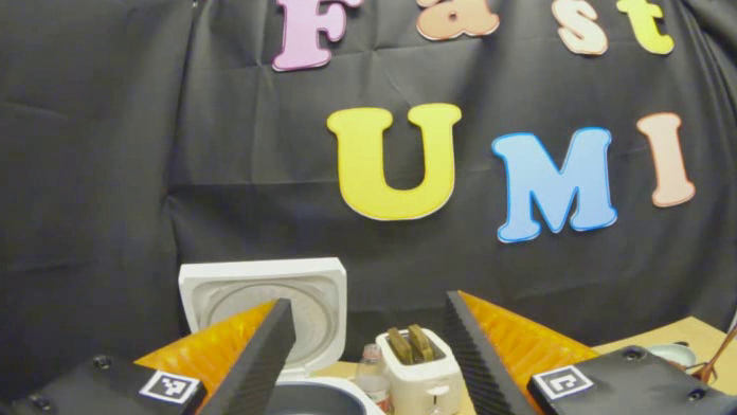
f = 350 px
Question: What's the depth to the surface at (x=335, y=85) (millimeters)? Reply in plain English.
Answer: From the viewpoint of this photo, the surface at (x=335, y=85) is 925 mm away.

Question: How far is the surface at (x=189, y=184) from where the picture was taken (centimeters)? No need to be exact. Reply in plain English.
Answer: The surface at (x=189, y=184) has a depth from the camera of 98 cm.

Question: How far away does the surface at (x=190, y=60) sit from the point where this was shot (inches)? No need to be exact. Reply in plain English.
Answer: In camera coordinates, the surface at (x=190, y=60) has a depth of 40 in.

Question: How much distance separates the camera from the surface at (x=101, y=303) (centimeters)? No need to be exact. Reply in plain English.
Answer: In camera coordinates, the surface at (x=101, y=303) has a depth of 69 cm.

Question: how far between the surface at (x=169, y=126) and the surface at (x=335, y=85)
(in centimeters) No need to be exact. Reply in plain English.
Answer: The distance of the surface at (x=169, y=126) from the surface at (x=335, y=85) is about 60 cm.

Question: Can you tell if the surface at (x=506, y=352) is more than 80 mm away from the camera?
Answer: yes

